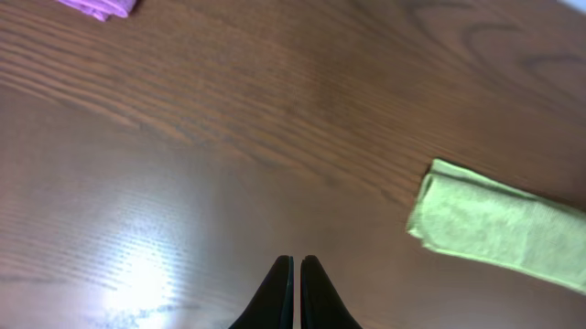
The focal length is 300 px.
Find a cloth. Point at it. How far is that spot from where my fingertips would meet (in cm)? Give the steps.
Where the fingertips would meet: at (292, 270), depth ≈ 9.5 cm
Cloth: at (479, 220), depth ≈ 42.1 cm
Forward = object depth - fingertip depth = 42.1 - 9.5 = 32.6 cm
Right of the fingertips ≈ 26.4 cm
Down from the fingertips ≈ 4.6 cm
Straight-line distance = sqrt(forward^2 + right^2 + down^2) = sqrt(32.6^2 + 26.4^2 + 4.6^2) = 42.2 cm
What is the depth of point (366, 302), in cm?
39.2
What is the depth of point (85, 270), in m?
0.321
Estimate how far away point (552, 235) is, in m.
0.448
